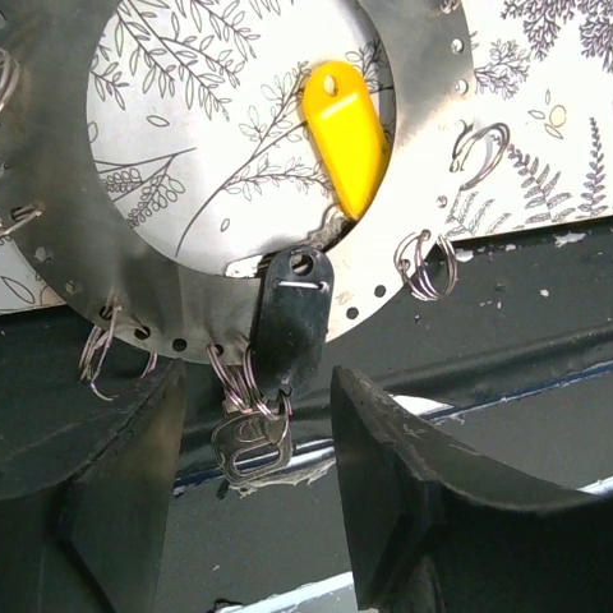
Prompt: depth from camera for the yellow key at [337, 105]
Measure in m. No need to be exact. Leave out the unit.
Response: 0.16

